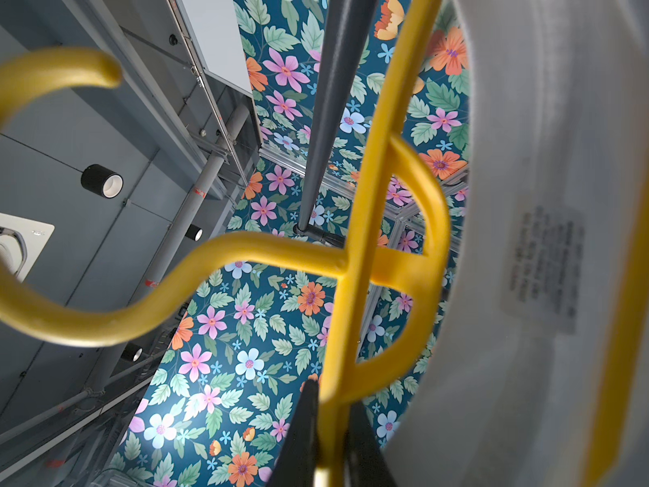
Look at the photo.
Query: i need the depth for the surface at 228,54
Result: 777mm
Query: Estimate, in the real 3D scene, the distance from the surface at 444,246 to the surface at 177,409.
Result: 971mm
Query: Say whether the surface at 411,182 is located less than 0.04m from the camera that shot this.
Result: No
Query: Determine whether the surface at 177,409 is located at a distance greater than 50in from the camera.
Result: No
